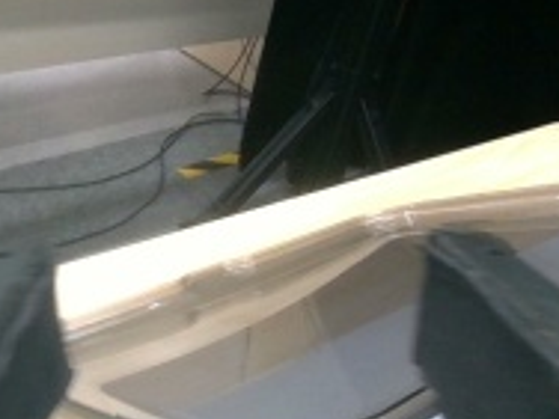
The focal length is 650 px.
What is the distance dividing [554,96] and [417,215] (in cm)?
107.5

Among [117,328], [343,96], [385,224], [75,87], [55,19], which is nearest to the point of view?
[117,328]

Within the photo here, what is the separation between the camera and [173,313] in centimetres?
26.1

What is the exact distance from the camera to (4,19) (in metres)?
1.214

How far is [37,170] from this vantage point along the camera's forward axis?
1463 millimetres

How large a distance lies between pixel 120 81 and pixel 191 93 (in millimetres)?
222

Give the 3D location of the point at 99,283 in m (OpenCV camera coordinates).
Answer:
(-0.078, 0.032, 0.270)

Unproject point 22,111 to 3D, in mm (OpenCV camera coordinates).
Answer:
(-687, -265, 1651)

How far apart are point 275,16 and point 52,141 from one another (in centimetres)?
67.5

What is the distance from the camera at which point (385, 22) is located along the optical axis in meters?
1.346

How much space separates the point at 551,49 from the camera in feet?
4.294

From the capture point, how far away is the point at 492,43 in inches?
54.52

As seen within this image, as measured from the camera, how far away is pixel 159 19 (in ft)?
4.828

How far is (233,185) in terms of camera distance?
1.433m

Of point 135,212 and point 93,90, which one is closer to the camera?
point 135,212

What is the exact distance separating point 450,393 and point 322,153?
141.7 cm

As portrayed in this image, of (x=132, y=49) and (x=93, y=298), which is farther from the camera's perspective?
(x=132, y=49)

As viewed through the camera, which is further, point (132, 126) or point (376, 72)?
point (132, 126)

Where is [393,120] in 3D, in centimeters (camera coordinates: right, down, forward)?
(24.6, -19.7, 150.5)

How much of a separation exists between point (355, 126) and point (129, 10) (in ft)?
1.832

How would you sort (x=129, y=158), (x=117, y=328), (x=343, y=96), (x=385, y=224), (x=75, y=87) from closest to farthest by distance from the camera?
1. (x=117, y=328)
2. (x=385, y=224)
3. (x=343, y=96)
4. (x=129, y=158)
5. (x=75, y=87)

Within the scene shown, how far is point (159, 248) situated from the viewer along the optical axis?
0.989 ft

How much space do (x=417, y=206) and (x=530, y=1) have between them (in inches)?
42.41
